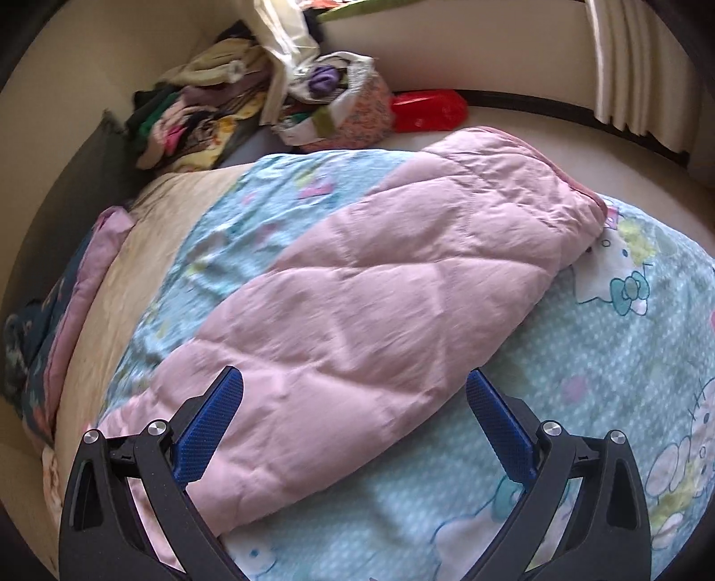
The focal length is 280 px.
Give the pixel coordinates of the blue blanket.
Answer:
(625, 357)

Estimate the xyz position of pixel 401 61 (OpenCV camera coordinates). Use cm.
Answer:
(21.8, -110.2, 94.5)

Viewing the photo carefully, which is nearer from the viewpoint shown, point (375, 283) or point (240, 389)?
point (240, 389)

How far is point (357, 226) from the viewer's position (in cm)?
18.4

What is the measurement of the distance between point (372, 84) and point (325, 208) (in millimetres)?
1022

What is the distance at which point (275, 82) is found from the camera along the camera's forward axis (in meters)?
0.989

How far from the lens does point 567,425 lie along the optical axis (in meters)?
0.100

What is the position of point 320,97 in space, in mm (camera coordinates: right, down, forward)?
(-150, -825, 933)

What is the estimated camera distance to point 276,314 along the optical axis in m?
0.176

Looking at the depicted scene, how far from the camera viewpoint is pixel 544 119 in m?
0.804

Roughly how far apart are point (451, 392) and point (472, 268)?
0.212 feet

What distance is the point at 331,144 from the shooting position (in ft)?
3.545

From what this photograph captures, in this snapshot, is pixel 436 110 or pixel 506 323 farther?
pixel 436 110

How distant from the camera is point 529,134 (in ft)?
2.623

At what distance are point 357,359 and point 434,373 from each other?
40 mm

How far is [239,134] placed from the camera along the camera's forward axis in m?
1.099

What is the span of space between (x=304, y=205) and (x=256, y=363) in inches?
6.51

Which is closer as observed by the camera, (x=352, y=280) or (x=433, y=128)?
(x=352, y=280)
